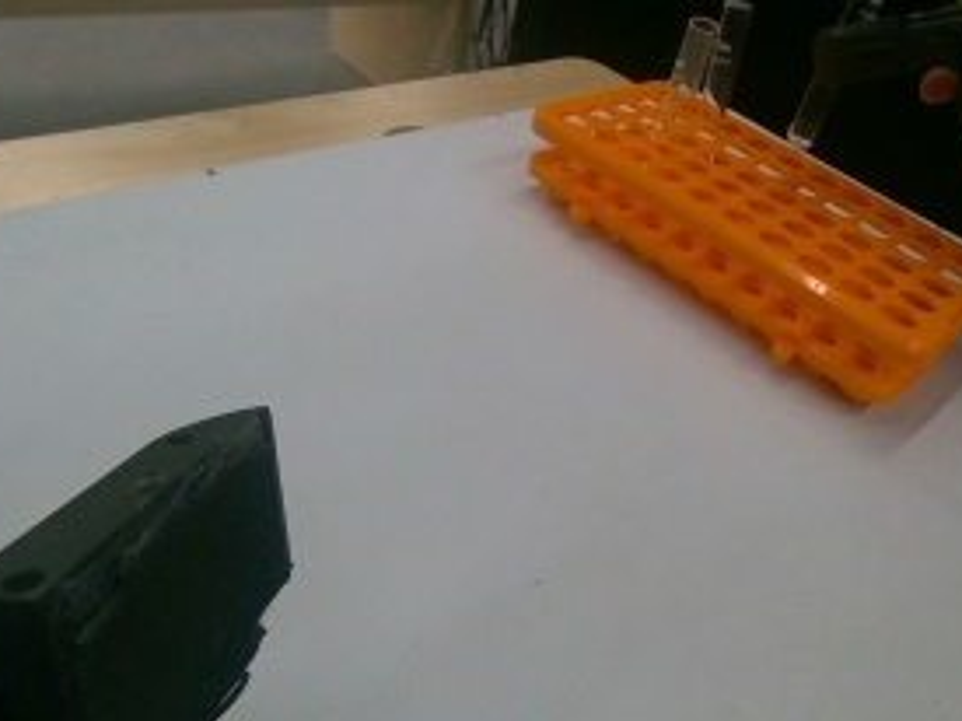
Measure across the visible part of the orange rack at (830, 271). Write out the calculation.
Physical span ≈ 24.1 cm
Opposite edges: (536, 111), (946, 345)
Apparent span = √((946 − 536)² + (345 − 111)²) = 472 px
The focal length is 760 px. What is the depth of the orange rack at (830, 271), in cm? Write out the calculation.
Distance from the camera = focal length × physical span / apparent span = 760 × 24.1 / 472 = 38.8 cm
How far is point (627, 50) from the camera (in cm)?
133.0
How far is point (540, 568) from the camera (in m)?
0.259
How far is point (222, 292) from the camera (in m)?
0.325
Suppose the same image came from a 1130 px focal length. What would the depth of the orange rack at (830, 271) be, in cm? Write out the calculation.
Distance from the camera = focal length × physical span / apparent span = 1130 × 24.1 / 472 = 57.7 cm
